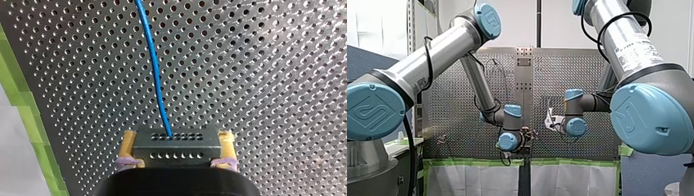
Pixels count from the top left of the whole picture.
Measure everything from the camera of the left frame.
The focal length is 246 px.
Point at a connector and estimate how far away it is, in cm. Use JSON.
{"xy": [176, 149], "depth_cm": 11.0}
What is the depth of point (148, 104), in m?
0.42
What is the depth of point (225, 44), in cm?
36.7
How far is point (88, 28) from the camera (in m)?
0.38
